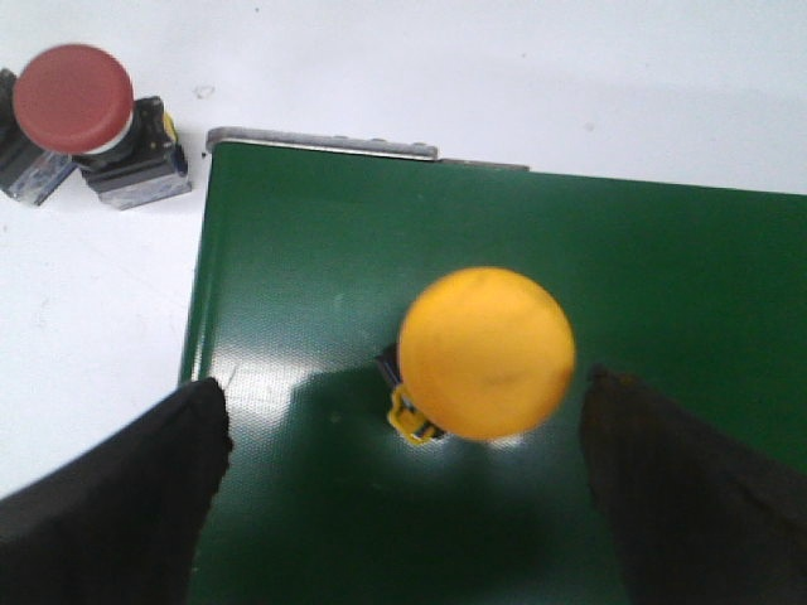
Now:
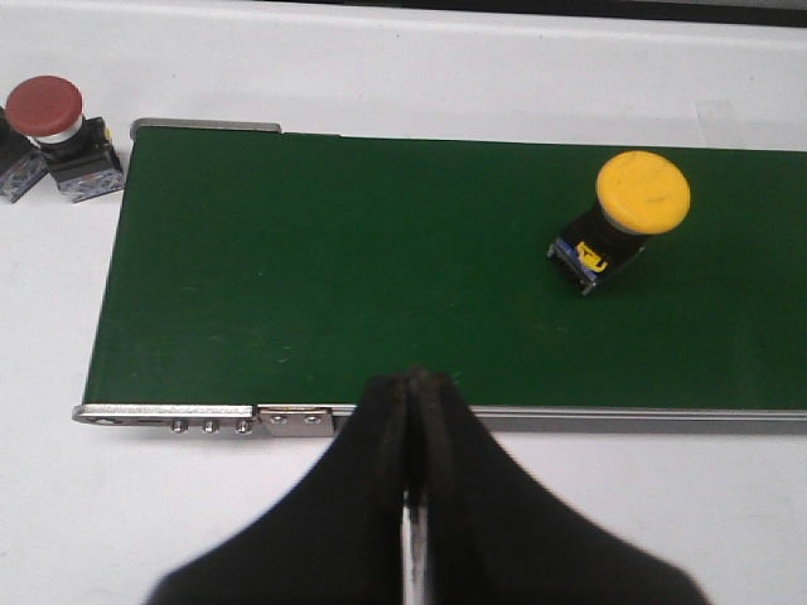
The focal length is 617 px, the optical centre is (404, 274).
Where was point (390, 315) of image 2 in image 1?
hidden
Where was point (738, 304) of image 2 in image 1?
out of view
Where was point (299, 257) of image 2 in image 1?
hidden
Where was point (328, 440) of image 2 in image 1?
hidden
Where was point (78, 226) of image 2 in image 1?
[129, 245]
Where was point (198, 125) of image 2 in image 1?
[310, 143]
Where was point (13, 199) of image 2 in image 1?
[37, 201]
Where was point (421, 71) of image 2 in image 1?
[612, 18]
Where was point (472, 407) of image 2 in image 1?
out of view
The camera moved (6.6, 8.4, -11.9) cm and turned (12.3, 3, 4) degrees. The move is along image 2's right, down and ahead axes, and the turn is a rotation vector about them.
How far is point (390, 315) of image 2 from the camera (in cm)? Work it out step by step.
In image 1: hidden, so can't triangulate
Depth by eye ≈ 30.2 cm
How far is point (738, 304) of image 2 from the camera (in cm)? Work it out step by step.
In image 1: out of view, so can't triangulate
Depth by eye ≈ 31.8 cm
